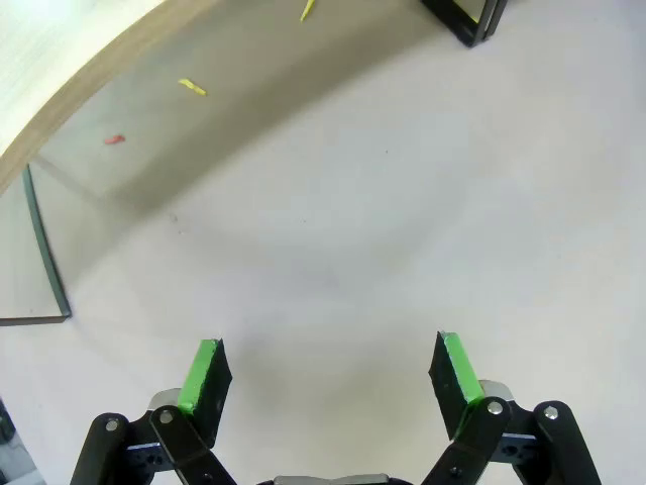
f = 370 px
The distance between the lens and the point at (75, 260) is 26.4 centimeters.
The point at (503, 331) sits 22.0 centimeters from the camera.
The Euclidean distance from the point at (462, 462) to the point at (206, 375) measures 8.5 centimeters.
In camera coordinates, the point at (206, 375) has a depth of 11.5 centimeters.
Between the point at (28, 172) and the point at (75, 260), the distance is 12.7 centimeters.
